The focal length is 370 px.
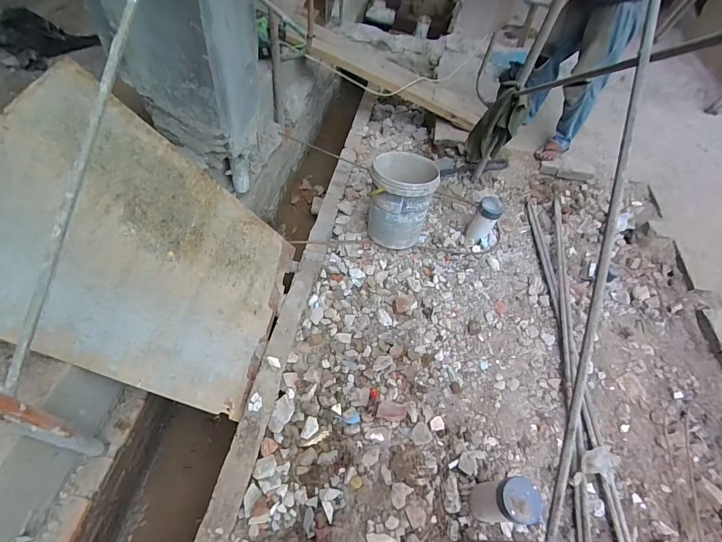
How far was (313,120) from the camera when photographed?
2.585m

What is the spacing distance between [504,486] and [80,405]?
48.70 inches

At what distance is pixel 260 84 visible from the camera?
188.7 cm

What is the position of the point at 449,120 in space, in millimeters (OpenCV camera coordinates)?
(516, -873, 2168)

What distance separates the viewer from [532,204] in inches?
81.16

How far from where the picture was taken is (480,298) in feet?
5.655

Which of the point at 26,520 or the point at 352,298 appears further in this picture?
the point at 352,298

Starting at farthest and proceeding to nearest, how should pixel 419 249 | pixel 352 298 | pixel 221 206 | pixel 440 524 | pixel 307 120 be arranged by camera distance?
1. pixel 307 120
2. pixel 419 249
3. pixel 352 298
4. pixel 221 206
5. pixel 440 524

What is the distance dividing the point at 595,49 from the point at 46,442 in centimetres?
249.8

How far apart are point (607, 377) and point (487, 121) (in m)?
1.227

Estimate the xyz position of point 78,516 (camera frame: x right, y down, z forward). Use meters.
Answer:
(-0.817, 0.709, 1.080)

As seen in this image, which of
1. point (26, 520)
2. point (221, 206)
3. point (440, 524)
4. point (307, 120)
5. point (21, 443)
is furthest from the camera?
point (307, 120)

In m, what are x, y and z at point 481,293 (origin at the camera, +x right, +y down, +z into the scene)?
(0.562, 0.103, 1.743)

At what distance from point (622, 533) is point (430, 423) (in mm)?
688

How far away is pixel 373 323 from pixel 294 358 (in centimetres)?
36.3

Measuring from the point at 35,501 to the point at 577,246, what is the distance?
2.319m

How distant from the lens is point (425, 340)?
1.583 m

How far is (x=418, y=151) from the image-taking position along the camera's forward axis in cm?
227.7

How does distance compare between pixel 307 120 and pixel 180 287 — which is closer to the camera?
pixel 180 287

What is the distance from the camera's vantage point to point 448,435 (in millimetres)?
1357

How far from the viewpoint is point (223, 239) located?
145.7cm

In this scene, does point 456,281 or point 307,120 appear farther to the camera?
point 307,120

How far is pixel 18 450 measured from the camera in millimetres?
888
